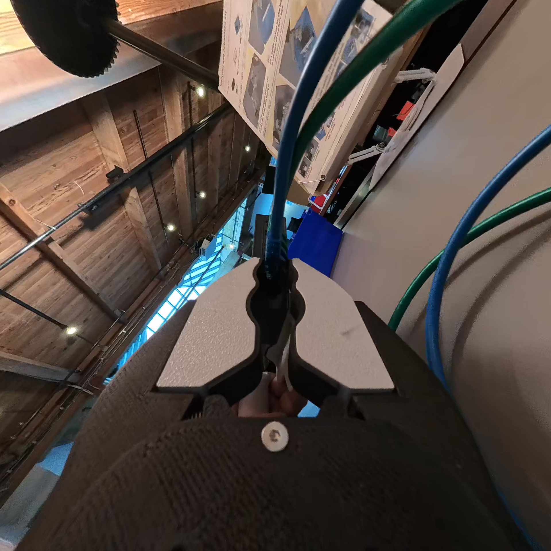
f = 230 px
Tell me how far into the scene the point at column 288, row 61 sits, measured from the camera.
(A) 42 cm
(B) 85 cm
(A)
How far is the point at column 44, row 28 from me, looking through this camera?
(A) 79 cm
(B) 36 cm
(C) 173 cm
(D) 380 cm
(A)
depth of the point at column 39, row 230 relative to the point at column 426, row 29, how much more
(A) 143 cm
(B) 286 cm
(C) 72 cm
(A)
Estimate the true distance between the point at column 288, row 61 and the point at column 403, row 52.
(A) 21 cm
(B) 58 cm
(C) 35 cm
(A)
I'd like the distance from the camera to the point at column 403, row 52.
(A) 20 cm
(B) 30 cm
(C) 44 cm
(B)
What is the distance between the point at column 39, row 230 and the point at column 494, row 69, measured point to point?
(A) 346 cm
(B) 492 cm
(C) 171 cm
(D) 243 cm
(A)
